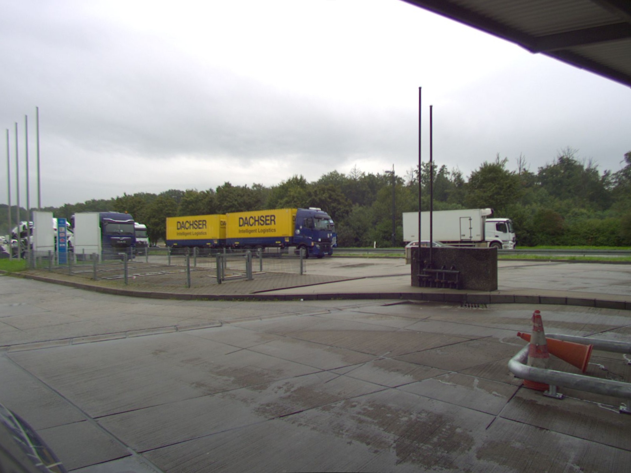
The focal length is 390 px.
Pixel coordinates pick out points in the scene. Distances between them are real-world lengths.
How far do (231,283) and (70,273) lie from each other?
7.85 m

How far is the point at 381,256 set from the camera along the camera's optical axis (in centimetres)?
3076

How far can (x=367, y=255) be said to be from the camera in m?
32.7

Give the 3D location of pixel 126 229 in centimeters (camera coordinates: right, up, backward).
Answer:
(-1446, 49, -3091)

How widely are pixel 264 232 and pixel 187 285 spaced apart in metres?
22.2

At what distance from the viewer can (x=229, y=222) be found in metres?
36.1

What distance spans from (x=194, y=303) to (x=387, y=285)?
5.20 meters

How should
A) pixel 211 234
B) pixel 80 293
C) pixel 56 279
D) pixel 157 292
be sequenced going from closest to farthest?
pixel 157 292 → pixel 80 293 → pixel 56 279 → pixel 211 234

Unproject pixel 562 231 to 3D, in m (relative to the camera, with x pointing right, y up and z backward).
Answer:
(25.43, 0.55, -39.43)

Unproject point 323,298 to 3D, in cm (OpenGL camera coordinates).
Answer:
(20, -147, -954)

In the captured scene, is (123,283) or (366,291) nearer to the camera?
(366,291)

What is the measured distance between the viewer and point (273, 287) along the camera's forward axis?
1097 cm

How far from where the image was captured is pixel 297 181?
186ft

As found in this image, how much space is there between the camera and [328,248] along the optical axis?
31.5 m

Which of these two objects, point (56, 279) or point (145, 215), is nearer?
point (56, 279)

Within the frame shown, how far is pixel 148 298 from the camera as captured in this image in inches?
419

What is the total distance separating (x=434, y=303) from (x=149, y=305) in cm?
682

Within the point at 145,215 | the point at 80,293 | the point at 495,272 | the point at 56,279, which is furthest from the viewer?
the point at 145,215

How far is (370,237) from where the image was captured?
168 feet

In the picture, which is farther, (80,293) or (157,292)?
(80,293)

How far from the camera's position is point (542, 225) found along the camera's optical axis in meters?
39.7

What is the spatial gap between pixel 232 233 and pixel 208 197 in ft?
93.4

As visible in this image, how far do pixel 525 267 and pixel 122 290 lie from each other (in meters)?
17.4
